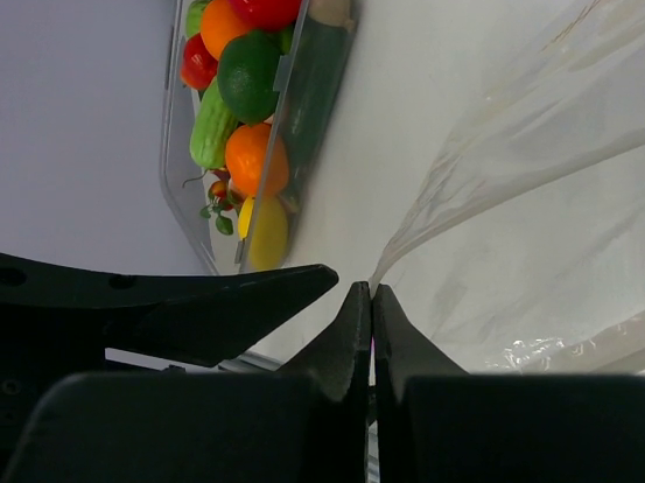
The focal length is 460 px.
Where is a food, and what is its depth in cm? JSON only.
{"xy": [247, 67], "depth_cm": 41.6}
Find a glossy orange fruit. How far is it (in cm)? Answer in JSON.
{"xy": [247, 145], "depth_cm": 49.5}
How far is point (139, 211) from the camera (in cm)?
79.9
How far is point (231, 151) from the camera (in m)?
0.510
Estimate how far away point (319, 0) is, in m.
0.425
